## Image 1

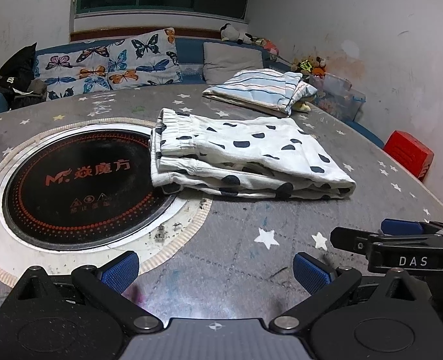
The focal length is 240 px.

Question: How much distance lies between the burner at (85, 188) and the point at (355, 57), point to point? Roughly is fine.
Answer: About 2.0 meters.

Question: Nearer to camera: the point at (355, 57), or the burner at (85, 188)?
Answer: The burner at (85, 188).

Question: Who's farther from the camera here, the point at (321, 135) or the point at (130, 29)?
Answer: The point at (130, 29).

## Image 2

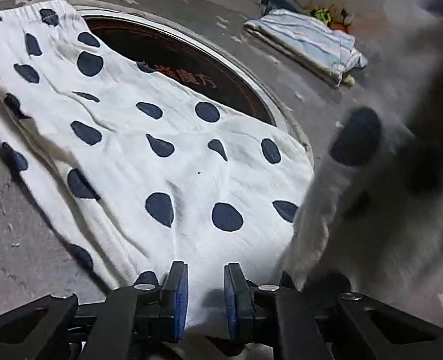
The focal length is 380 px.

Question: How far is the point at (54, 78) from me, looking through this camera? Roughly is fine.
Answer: About 0.2 meters.

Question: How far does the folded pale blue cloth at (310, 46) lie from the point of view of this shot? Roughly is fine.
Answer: About 0.6 meters.

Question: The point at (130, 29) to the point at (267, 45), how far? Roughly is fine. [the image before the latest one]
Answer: About 1.3 meters.

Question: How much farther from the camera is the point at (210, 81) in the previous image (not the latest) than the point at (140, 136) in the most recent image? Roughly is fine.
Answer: 1.7 meters.

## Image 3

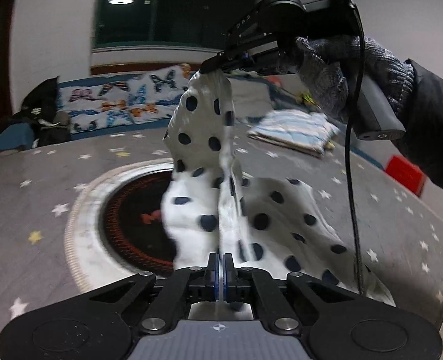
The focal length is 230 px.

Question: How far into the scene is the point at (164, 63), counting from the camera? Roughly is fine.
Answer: About 2.2 meters.

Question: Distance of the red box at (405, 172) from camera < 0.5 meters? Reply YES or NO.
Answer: NO.

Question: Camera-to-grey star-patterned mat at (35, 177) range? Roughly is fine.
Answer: About 0.3 meters.

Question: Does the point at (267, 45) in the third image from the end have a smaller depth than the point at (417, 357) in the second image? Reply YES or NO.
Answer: NO.

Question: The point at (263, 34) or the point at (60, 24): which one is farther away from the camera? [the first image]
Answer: The point at (263, 34).

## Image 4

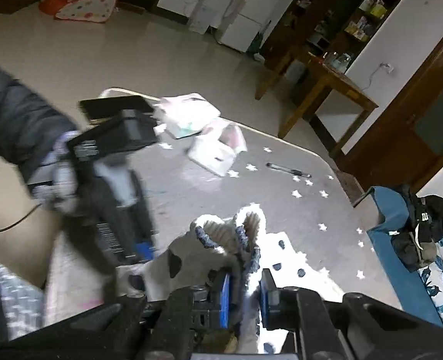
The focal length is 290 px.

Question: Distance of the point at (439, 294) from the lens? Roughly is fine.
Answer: About 1.2 meters.

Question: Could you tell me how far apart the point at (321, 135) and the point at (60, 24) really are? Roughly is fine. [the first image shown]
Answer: About 2.0 meters.

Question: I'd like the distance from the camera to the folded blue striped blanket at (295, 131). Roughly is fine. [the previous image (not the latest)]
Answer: About 0.5 meters.

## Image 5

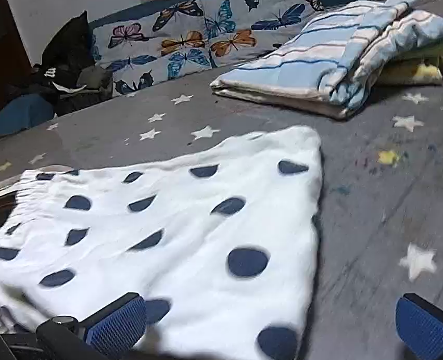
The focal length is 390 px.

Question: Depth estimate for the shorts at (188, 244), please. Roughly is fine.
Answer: About 0.2 meters.

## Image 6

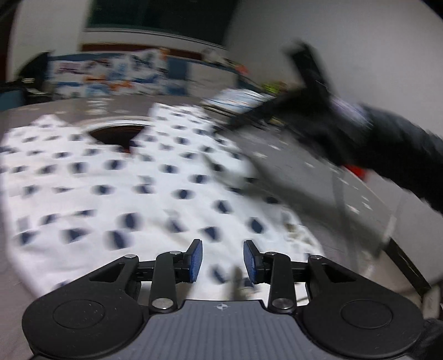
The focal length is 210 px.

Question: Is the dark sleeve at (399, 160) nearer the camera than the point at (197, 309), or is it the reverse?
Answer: The point at (197, 309).

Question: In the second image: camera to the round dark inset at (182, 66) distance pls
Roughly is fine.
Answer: About 0.4 meters.

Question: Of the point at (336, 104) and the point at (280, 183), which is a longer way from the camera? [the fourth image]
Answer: The point at (336, 104).

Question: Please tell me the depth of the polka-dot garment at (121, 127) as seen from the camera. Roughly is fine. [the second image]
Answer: About 0.2 meters.

